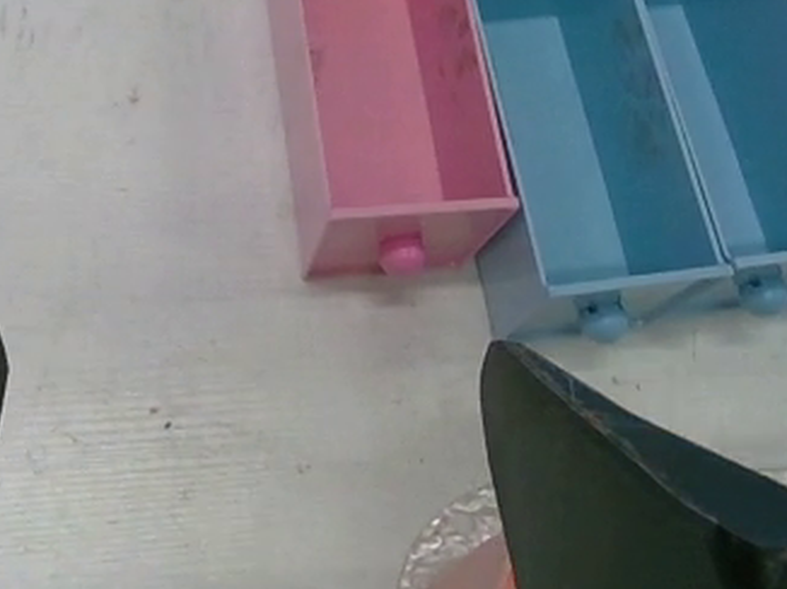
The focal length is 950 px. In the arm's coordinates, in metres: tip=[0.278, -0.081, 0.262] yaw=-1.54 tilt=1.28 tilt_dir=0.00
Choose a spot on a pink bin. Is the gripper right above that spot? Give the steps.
Pink bin: at (401, 182)
Spot straight below the gripper: (181, 527)
Offset right in the image ≈ 0.093 m
Offset up in the image ≈ 0.155 m
Image right, in the arm's axes = (cos(yaw), sin(yaw)) = (cos(-1.54), sin(-1.54)) = (0.031, -1.000)
Image up, in the arm's axes = (-sin(yaw), cos(yaw)) = (1.000, 0.031)
Move = offset right · image right + offset up · image up = 0.093 · (0.031, -1.000) + 0.155 · (1.000, 0.031) = (0.158, -0.088) m
New position = tip + move = (0.278, -0.081) + (0.158, -0.088) = (0.436, -0.169) m
Length of the move = √(0.158² + (-0.088)²) = 0.181 m
Lined up (within 0.02 m)? 0.181 ≥ 0.02, so no
